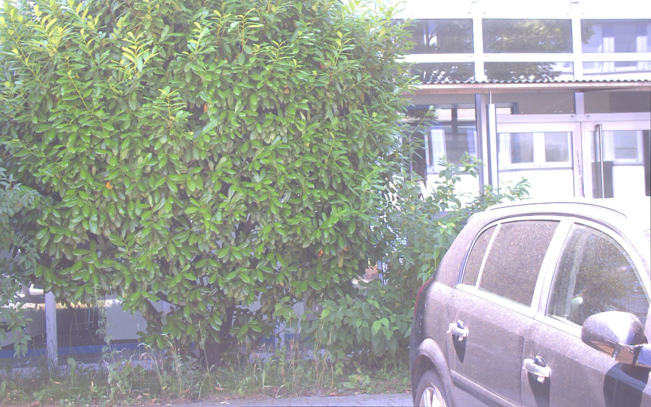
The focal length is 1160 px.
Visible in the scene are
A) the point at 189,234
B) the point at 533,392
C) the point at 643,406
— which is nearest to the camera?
the point at 643,406

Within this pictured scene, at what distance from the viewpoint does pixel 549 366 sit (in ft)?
14.0

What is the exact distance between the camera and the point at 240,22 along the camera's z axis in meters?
8.35

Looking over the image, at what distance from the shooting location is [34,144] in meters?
8.38

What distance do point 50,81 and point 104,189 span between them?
2.77ft

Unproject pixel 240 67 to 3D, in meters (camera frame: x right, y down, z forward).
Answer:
(-0.60, -0.94, 8.39)

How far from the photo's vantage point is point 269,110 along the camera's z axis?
27.2ft

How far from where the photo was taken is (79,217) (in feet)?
26.8

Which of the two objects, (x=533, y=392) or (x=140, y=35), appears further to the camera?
(x=140, y=35)

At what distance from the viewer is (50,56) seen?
8.05 metres

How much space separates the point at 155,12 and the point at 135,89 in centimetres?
63

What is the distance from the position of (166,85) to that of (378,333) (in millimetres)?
2480

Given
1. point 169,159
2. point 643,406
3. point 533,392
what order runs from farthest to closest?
1. point 169,159
2. point 533,392
3. point 643,406

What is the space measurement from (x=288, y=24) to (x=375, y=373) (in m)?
2.85

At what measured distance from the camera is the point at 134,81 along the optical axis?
317 inches

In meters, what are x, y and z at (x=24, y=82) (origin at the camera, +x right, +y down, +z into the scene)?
(-2.21, -0.86, 8.59)

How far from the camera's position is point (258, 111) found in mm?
8195

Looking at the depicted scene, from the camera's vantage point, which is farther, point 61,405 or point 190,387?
point 190,387

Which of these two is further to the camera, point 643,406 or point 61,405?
point 61,405

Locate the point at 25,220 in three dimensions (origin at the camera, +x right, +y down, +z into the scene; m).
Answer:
(-2.16, 0.15, 8.42)

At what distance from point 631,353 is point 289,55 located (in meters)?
5.04

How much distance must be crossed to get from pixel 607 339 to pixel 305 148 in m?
4.77

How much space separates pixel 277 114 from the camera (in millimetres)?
8295
